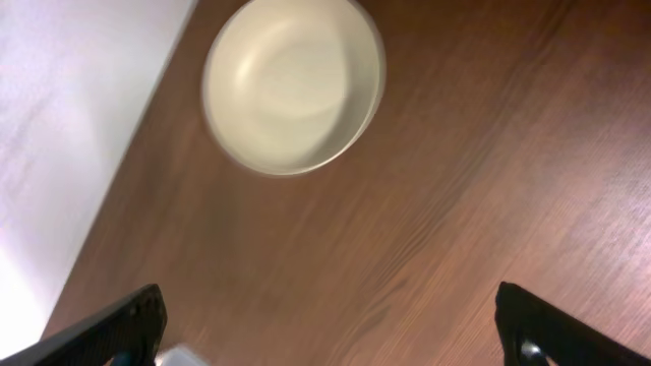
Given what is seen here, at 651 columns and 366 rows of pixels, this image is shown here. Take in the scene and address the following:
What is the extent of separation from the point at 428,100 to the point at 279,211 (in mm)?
214

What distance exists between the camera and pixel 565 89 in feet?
1.035

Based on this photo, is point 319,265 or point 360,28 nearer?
point 360,28

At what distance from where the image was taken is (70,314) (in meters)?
0.507

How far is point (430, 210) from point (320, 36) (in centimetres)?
23.4

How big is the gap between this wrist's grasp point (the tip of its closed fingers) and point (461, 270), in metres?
0.292

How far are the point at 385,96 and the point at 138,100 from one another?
337 millimetres

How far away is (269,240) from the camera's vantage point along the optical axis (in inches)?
16.02

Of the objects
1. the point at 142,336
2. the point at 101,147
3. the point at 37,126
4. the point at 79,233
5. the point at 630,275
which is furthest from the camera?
the point at 79,233

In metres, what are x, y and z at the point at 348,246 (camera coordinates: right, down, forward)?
(0.029, 0.074, 0.377)

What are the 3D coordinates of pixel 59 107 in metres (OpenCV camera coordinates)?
(-0.302, -0.086, 0.375)

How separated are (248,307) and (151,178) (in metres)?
0.226

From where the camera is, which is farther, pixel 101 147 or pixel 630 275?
pixel 101 147

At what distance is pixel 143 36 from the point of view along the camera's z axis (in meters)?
0.413

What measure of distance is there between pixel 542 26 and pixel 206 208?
42.9 cm

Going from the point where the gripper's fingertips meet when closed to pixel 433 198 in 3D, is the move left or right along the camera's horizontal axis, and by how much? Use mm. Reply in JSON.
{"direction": "right", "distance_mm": 118}

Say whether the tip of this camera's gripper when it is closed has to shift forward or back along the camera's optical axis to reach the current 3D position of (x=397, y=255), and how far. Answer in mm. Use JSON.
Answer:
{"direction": "forward", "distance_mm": 266}

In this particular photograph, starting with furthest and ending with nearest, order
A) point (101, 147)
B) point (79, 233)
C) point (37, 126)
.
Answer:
1. point (79, 233)
2. point (101, 147)
3. point (37, 126)

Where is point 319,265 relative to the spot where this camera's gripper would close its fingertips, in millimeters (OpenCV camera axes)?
(-3, 64, 292)

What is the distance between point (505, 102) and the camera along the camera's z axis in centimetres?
33.1

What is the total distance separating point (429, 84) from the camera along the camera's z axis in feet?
1.155

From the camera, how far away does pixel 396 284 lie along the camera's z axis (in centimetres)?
36.1

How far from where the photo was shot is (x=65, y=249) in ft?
1.589

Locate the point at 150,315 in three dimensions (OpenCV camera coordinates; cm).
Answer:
(-4.8, 3.7, 9.0)

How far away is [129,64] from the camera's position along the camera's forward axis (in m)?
0.417

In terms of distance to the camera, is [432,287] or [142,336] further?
[432,287]

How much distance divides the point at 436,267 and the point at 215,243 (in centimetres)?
27.4
